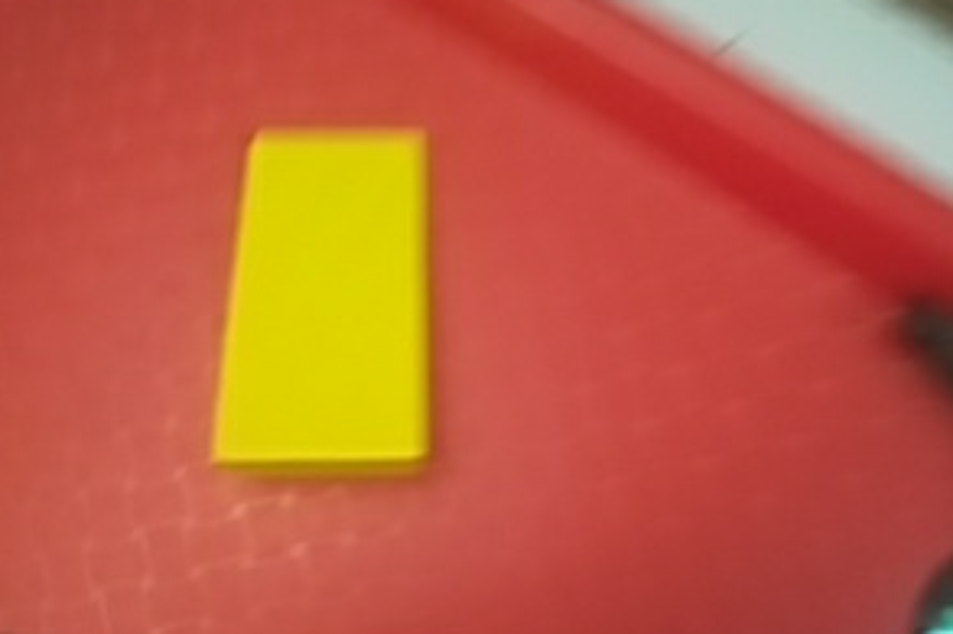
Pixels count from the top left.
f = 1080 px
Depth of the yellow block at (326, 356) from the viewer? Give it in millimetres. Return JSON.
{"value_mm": 167}
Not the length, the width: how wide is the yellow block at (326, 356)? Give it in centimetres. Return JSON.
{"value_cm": 3.1}
